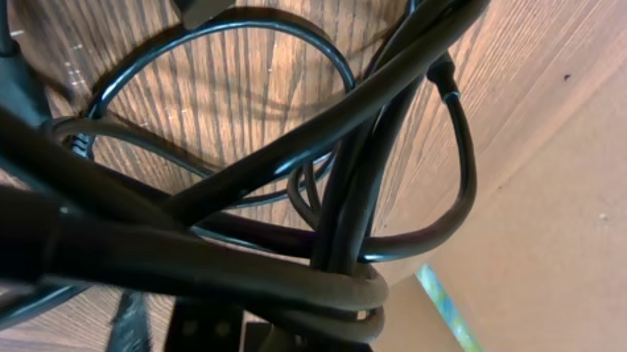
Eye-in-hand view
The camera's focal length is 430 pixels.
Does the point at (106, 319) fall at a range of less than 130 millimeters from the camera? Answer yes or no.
no

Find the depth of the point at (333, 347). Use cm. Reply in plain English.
The point at (333, 347) lies at roughly 7.0 centimeters from the camera.

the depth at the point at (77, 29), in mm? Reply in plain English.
The point at (77, 29) sits 115 millimeters from the camera.

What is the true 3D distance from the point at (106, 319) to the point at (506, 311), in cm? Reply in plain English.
Measured point to point, the point at (106, 319) and the point at (506, 311) are 70.1 centimeters apart.

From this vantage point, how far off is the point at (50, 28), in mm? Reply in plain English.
The point at (50, 28) lies at roughly 111 millimeters from the camera.

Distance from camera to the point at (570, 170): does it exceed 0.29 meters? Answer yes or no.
yes

